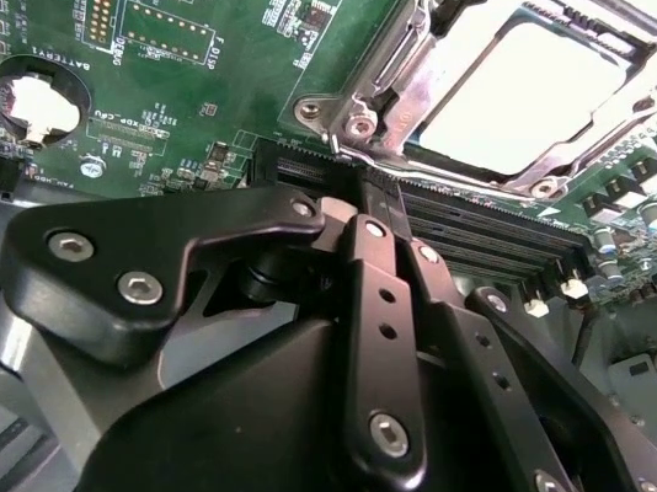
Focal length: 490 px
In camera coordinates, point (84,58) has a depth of 11.6 cm.
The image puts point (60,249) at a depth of 7.1 cm.
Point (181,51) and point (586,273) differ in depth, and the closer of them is point (181,51).
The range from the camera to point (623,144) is 15.1 cm.
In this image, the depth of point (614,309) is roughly 25.8 cm.
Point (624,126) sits 13.6 cm from the camera.
